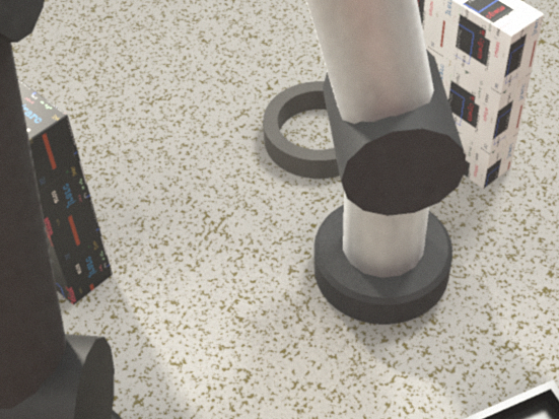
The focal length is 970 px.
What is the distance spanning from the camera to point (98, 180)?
87.7 cm

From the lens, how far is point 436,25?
2.569ft

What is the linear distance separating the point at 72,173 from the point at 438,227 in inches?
11.42

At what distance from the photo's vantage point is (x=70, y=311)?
2.576 ft

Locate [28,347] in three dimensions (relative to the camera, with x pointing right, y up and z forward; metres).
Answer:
(-0.137, -0.075, 0.537)

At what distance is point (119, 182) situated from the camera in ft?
2.868

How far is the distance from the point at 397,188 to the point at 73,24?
50.1cm

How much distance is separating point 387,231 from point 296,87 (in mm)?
248

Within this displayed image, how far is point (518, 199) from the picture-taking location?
0.844m

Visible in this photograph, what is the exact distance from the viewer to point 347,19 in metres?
0.559

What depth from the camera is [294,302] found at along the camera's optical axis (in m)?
0.782

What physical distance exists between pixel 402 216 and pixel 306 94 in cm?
24.7

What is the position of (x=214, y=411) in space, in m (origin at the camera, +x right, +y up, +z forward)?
(-0.048, -0.149, 0.722)

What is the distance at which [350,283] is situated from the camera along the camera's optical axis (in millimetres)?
750

